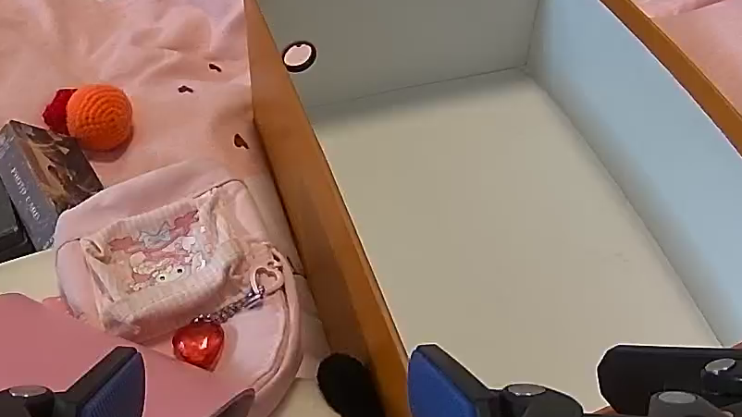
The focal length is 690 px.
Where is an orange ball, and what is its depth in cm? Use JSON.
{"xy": [101, 113], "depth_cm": 38.9}
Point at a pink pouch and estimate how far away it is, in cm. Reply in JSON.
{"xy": [182, 254], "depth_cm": 26.3}
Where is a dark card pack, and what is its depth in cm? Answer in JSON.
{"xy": [48, 180], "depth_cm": 34.3}
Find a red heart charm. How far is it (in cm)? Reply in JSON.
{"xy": [198, 347], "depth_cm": 24.1}
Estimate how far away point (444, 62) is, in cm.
45.4
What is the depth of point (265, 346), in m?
0.240
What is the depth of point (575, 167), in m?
0.406
